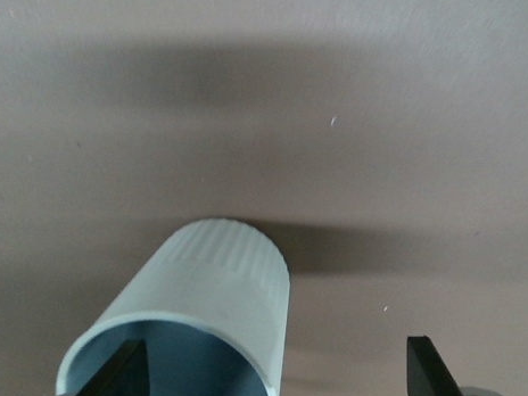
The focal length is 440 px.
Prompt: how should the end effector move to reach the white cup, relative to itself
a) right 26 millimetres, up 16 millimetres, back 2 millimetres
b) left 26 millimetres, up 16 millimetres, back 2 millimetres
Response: b

